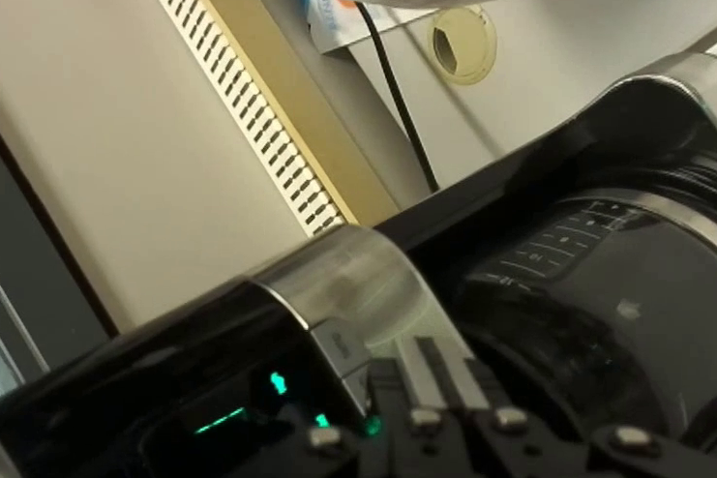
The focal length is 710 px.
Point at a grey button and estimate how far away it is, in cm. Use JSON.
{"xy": [340, 345], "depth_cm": 20.2}
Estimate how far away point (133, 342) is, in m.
0.199
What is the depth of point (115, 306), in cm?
59.1
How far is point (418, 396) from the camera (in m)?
0.141
